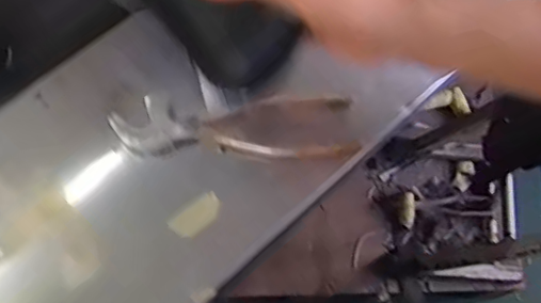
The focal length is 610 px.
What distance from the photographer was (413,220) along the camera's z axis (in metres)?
1.15

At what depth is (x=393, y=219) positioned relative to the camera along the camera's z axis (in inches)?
45.25

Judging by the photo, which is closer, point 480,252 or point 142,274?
point 142,274

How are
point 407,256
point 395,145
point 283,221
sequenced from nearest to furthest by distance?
point 283,221, point 407,256, point 395,145

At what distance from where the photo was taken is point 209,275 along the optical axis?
47.1cm

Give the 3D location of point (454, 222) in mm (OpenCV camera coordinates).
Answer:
(350, 135, 1165)

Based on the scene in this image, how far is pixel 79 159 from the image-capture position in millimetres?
483

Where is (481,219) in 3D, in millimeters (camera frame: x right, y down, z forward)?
(405, 130, 1169)

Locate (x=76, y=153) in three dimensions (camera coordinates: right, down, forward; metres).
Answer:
(-0.153, 0.001, 0.486)

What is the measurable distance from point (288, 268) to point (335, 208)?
0.472 ft

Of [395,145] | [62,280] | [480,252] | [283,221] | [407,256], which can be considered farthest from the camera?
[395,145]

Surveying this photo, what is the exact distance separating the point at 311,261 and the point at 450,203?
298 millimetres

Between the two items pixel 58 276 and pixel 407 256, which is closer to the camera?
pixel 58 276

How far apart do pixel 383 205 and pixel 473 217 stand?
0.18 m

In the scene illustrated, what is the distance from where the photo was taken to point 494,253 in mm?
936

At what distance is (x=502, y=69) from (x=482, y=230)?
0.85 meters

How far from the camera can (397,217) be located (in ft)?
3.78

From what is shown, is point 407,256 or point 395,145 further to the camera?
point 395,145

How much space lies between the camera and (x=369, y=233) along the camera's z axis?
1123mm

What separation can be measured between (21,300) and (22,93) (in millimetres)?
168

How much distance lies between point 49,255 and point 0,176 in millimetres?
74

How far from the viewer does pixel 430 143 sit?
46.86 inches

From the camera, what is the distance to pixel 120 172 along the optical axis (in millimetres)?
480
